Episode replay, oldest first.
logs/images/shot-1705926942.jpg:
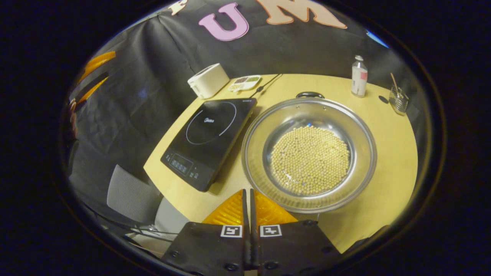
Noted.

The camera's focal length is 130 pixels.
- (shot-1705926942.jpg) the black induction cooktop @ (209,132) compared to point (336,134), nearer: point (336,134)
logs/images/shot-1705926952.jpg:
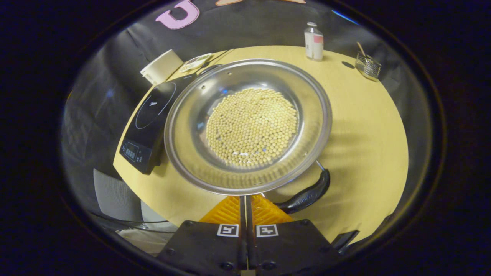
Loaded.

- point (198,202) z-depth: 18.9 cm
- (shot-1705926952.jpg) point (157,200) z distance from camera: 20.9 cm
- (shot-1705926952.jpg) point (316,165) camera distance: 17.5 cm
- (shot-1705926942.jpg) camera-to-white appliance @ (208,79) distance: 55.0 cm
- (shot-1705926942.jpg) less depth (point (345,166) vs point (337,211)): point (337,211)
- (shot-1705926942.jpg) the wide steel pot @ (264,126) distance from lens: 26.6 cm
